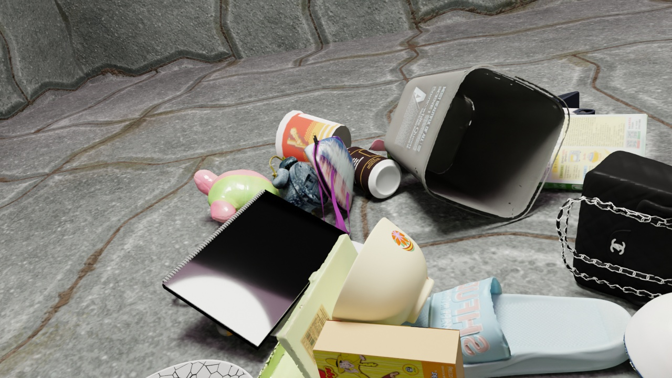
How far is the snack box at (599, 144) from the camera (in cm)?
77.2
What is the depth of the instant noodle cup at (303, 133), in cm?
103.0
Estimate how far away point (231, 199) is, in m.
0.845
